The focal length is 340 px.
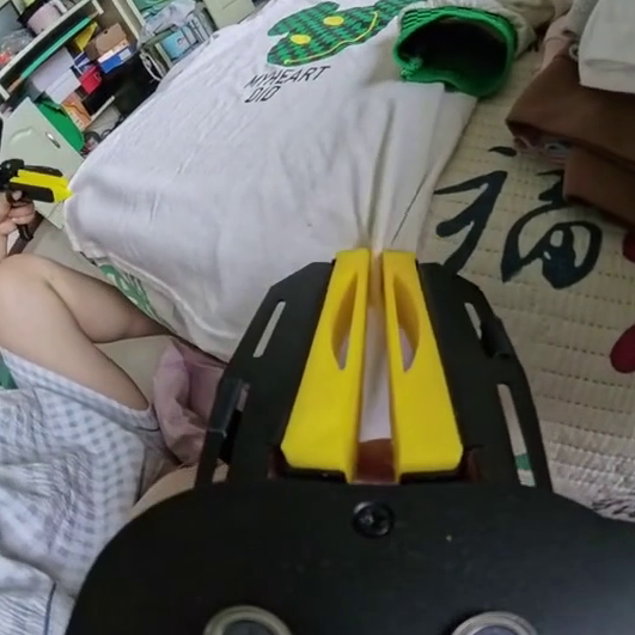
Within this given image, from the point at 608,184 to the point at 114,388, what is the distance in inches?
28.12

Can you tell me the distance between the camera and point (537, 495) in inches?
1.82

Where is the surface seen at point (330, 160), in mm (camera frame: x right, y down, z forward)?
(6, -105, 212)

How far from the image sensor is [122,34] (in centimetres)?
144.5

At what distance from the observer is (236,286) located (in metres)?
0.23

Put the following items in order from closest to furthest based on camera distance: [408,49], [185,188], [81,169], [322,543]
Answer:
[322,543] → [408,49] → [185,188] → [81,169]

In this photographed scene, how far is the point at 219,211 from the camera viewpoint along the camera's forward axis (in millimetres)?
244

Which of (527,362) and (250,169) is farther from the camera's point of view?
(250,169)

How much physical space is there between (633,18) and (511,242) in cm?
13.4

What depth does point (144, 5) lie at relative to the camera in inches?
56.48

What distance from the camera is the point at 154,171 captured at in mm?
313

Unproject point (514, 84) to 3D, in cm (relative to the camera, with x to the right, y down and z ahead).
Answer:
(15.6, -18.7, 19.6)

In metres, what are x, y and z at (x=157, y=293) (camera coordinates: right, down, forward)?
(-0.180, -0.022, 0.361)

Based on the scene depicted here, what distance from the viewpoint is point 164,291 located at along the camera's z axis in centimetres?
32.1

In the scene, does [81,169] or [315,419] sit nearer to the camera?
[315,419]

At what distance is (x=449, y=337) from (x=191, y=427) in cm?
52.1

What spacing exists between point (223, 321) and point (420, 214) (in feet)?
0.55

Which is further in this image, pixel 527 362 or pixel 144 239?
pixel 144 239

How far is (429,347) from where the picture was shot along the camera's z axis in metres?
0.08

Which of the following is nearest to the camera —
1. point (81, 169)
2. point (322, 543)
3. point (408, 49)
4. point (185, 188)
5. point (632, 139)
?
point (322, 543)

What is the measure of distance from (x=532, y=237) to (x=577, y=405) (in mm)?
92

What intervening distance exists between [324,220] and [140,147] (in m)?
0.32

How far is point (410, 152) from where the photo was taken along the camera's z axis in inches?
7.47
